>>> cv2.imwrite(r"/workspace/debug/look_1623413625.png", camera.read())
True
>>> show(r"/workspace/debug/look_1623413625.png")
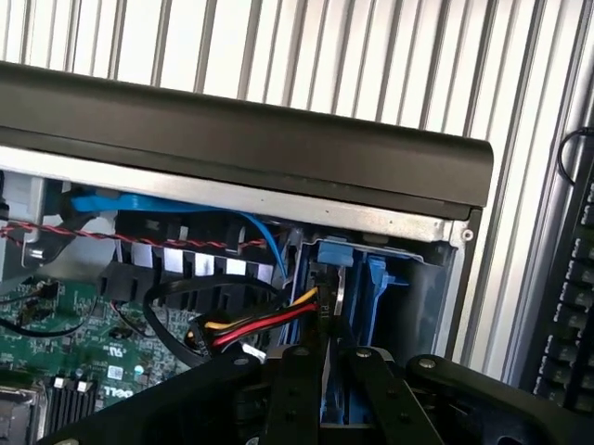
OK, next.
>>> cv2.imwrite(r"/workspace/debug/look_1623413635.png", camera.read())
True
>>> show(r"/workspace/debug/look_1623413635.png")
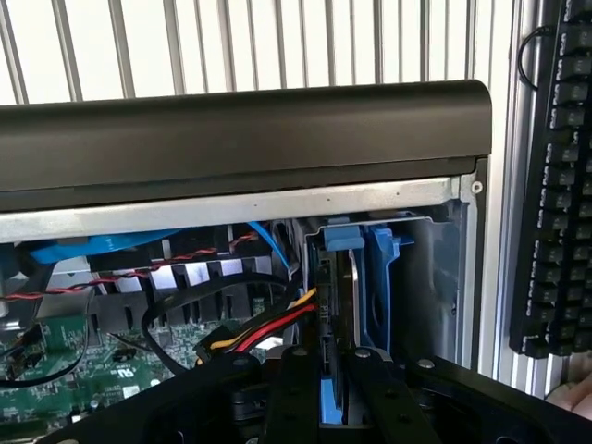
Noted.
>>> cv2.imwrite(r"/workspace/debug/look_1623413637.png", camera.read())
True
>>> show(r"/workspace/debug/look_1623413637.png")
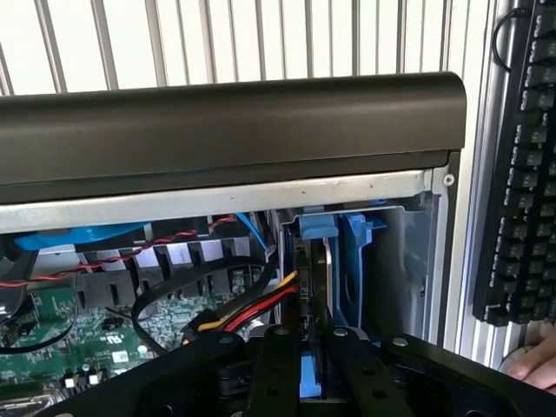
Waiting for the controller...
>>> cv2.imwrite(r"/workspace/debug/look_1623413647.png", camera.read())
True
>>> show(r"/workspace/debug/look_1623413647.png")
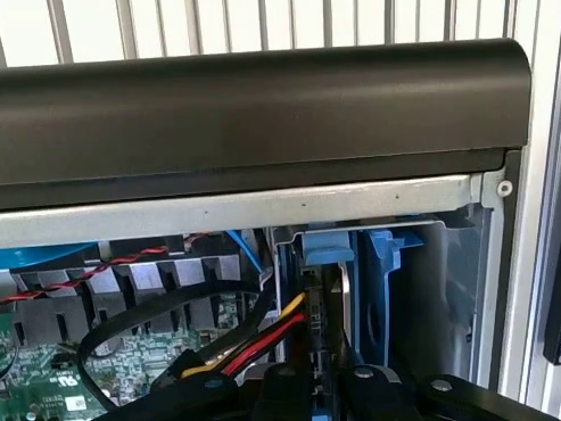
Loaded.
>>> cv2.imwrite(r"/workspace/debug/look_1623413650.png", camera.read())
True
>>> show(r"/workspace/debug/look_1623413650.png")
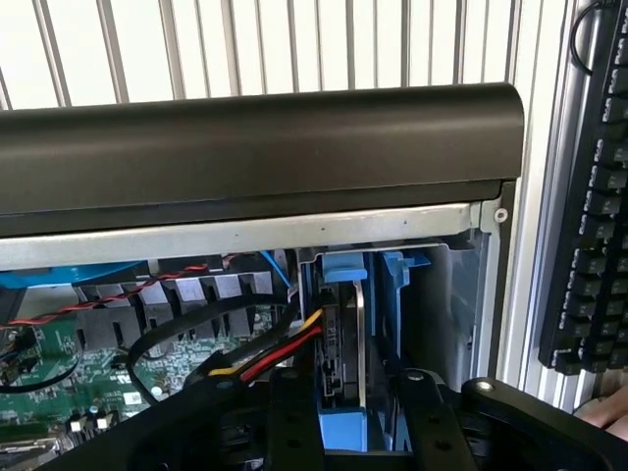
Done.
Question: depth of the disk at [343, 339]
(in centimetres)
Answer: approximately 16.5 cm

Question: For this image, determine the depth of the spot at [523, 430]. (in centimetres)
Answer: approximately 8.9 cm

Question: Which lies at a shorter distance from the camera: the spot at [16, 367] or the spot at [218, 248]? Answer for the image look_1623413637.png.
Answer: the spot at [218, 248]

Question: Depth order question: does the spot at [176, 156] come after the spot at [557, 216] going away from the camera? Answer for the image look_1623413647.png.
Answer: no

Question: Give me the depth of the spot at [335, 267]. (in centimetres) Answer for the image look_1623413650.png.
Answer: approximately 14.7 cm

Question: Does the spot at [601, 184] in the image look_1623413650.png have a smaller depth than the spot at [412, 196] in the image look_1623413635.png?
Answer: no

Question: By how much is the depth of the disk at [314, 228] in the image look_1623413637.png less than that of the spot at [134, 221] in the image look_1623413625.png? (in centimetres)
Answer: 8.0 cm

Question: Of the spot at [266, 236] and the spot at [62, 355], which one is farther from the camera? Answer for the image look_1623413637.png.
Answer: the spot at [62, 355]

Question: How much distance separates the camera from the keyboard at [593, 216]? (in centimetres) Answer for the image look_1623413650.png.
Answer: approximately 29.7 cm

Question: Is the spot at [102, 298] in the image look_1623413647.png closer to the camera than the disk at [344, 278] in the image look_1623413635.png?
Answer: no

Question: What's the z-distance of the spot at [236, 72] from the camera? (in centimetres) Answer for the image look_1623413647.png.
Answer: approximately 12.3 cm

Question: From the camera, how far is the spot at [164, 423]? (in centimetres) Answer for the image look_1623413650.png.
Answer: approximately 8.3 cm

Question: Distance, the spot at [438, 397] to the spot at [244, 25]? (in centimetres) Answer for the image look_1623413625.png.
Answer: approximately 33.5 cm

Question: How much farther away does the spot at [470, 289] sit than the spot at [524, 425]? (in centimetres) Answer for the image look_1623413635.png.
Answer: approximately 8.2 cm

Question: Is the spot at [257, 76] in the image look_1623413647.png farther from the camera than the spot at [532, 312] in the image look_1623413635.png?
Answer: no

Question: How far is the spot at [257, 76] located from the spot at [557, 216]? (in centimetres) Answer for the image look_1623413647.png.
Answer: approximately 30.5 cm

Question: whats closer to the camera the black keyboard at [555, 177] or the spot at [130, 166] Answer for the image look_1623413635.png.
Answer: the spot at [130, 166]

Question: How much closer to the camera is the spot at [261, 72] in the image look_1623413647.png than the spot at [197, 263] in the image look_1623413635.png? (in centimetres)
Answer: 8.9 cm

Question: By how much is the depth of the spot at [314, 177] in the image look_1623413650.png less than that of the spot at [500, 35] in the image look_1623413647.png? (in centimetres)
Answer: 17.3 cm

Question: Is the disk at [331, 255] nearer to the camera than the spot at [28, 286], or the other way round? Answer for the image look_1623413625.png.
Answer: the disk at [331, 255]

